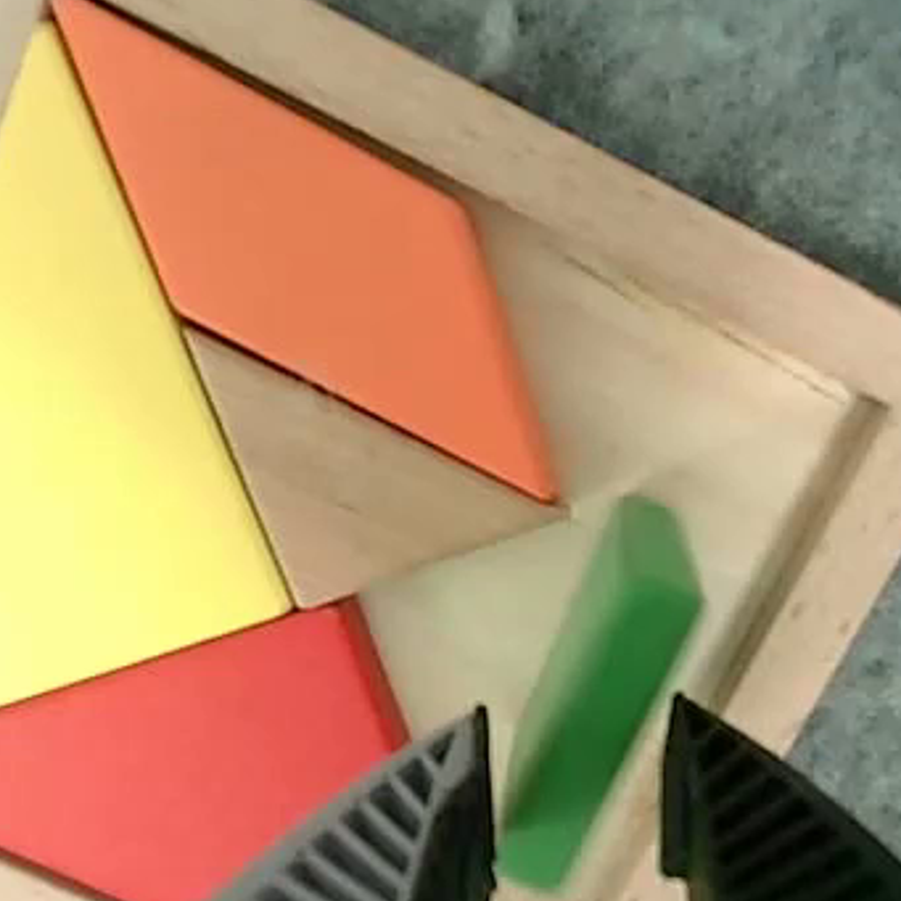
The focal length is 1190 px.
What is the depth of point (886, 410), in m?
0.14
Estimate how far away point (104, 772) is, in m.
0.16
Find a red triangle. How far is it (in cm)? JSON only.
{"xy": [146, 764], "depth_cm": 15.8}
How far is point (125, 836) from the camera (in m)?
0.16
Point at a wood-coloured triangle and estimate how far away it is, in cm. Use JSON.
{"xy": [344, 490], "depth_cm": 14.2}
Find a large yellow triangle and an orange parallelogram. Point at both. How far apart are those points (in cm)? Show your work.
Large yellow triangle: pixel (33, 461), depth ≈ 14.4 cm
Orange parallelogram: pixel (307, 247), depth ≈ 13.4 cm
Offset in the image plane ≈ 4.2 cm
Depth offset = 14.4 − 13.4 = 1.0 cm
Total distance = √(offset in the image plane² + depth offset²) = √(4.2² + 1.0²) = 4.3 cm
